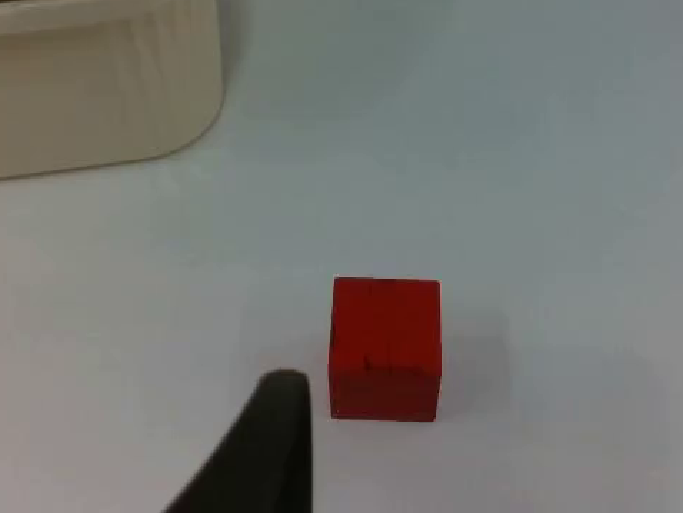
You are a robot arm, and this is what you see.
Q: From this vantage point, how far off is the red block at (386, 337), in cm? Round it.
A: 38 cm.
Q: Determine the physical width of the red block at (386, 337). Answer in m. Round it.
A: Around 0.05 m, I'd say.
